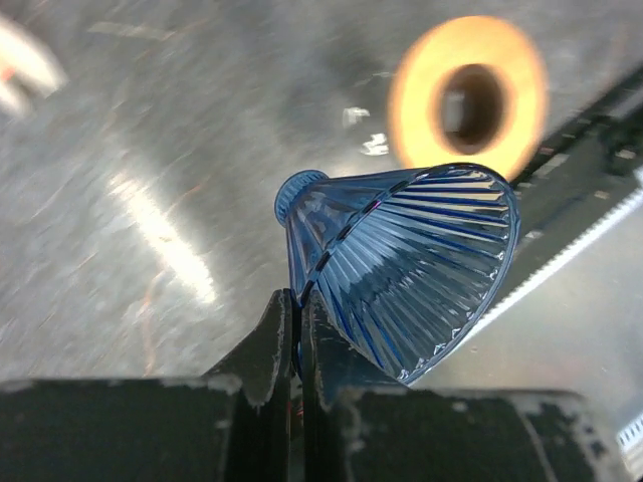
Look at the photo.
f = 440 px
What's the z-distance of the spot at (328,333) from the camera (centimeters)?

Roughly 10.1cm

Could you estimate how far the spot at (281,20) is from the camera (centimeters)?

Roughly 38.6cm

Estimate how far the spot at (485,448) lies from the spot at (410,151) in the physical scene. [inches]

Roughly 11.0in

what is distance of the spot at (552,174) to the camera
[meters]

Roughly 0.525m

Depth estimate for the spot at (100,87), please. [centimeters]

Roughly 35.2cm

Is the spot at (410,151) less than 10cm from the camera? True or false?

False

